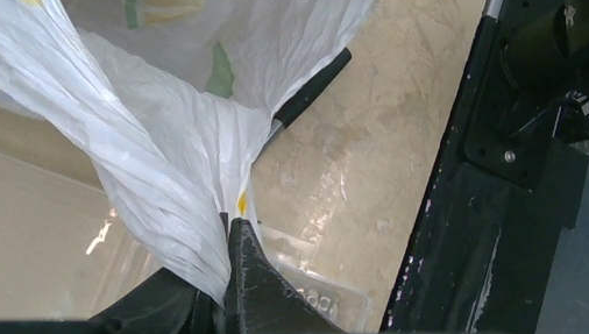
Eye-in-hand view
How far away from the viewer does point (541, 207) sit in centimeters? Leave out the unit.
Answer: 41.2
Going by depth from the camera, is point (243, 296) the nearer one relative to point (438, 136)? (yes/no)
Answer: yes
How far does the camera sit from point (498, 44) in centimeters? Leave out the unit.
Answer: 41.9
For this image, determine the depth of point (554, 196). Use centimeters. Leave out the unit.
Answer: 41.7
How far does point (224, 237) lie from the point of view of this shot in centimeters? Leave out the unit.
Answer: 12.1
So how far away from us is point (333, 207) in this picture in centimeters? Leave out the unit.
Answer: 36.9
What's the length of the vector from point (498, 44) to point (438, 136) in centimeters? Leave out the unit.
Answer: 9.5
